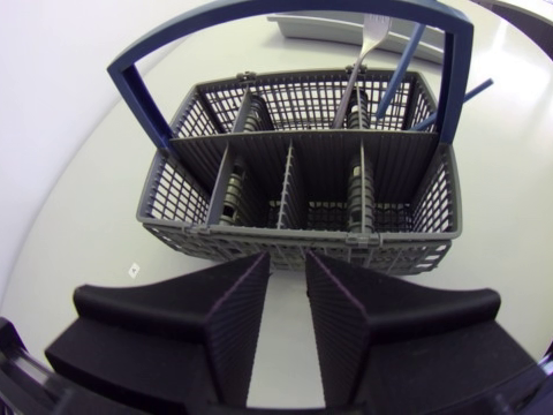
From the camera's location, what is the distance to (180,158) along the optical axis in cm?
21.9

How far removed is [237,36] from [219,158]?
454mm

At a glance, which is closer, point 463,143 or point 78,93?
point 463,143

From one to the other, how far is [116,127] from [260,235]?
47.2cm

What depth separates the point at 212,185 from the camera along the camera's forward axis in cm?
24.6

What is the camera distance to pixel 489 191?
0.230 meters

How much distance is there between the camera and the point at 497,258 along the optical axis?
20.0 centimetres

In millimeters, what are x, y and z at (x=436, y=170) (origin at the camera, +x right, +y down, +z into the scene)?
(114, -25, 160)

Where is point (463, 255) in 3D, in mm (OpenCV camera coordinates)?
(189, 53, 214)

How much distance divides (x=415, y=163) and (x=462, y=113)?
21.1 cm

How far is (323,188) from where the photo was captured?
9.14 inches

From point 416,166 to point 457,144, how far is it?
0.155m

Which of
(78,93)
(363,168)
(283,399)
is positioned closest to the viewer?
(363,168)

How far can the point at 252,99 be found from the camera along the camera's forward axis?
0.230 metres

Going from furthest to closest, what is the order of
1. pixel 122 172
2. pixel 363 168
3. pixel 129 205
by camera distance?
pixel 122 172 > pixel 129 205 > pixel 363 168

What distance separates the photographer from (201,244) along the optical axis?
18.8cm

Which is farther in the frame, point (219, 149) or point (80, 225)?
point (80, 225)

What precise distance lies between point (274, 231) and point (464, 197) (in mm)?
228

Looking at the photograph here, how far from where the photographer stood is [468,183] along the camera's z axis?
242mm

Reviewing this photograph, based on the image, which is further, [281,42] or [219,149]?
[281,42]

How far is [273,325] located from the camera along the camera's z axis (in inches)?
9.22

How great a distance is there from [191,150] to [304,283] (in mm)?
160

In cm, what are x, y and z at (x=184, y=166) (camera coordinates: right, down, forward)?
(-8.4, -3.6, 22.6)
